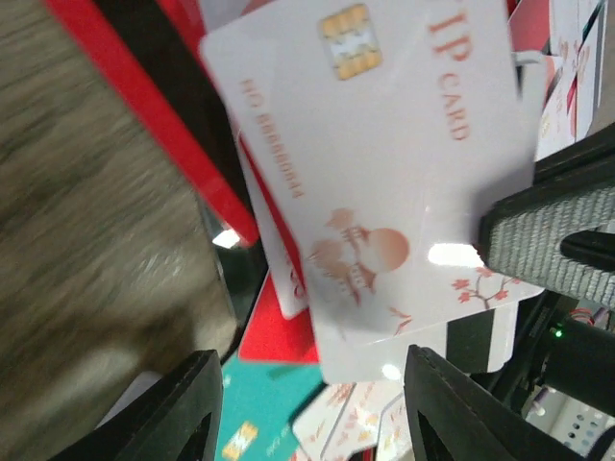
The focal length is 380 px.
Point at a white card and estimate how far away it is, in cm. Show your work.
Pixel: (312, 117)
Endpoints: (268, 186), (520, 120)
Size in the image = sqrt((520 - 268)**2 + (186 - 120)**2) = 260 px
Actual size ~ 5.5 cm
Depth = focal length * actual size / size in the image = 380 * 5.5 / 260 = 8.0 cm
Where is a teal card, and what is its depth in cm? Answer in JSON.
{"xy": [265, 394], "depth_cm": 11.6}
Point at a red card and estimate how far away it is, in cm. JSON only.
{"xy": [274, 338], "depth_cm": 11.1}
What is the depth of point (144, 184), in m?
0.078
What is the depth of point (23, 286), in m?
0.068
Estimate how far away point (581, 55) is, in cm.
22.8
